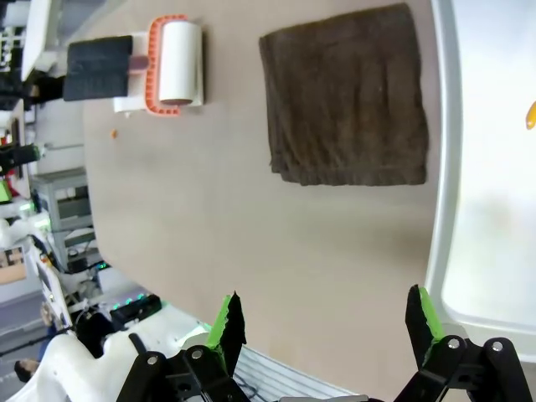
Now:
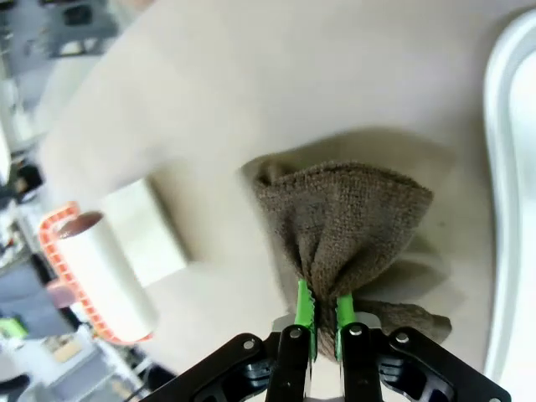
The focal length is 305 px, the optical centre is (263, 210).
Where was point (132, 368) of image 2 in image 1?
[67, 305]
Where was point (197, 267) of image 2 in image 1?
[208, 106]
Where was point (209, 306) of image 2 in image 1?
[202, 149]
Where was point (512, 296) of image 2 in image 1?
[454, 99]
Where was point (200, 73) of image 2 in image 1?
out of view
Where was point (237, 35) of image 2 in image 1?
out of view
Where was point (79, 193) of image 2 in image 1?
hidden
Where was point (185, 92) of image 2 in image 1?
out of view
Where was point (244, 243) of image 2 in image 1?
[261, 73]
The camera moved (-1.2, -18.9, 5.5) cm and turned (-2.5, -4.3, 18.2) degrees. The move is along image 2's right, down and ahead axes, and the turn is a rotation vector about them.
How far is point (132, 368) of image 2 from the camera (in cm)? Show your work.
Same point in image 1: (67, 305)
Lens distortion: too large to triangulate
Depth ≈ 191.5 cm
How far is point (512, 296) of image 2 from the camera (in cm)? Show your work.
Same point in image 1: (454, 99)
Lens distortion: too large to triangulate
Depth ≈ 12.7 cm
